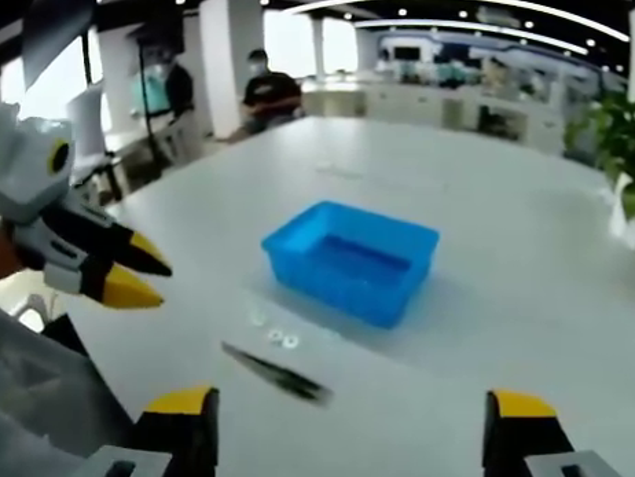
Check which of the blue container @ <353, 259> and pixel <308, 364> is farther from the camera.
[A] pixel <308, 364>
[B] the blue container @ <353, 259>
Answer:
B
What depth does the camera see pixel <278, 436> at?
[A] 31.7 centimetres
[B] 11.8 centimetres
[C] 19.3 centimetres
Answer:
C
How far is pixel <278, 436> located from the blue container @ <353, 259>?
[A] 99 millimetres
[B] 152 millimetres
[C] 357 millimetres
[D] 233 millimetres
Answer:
D
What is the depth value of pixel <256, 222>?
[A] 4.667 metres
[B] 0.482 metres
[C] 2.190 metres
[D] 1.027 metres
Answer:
B
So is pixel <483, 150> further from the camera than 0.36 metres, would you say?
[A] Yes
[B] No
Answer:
A
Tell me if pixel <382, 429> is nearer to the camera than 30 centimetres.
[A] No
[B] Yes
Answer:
B
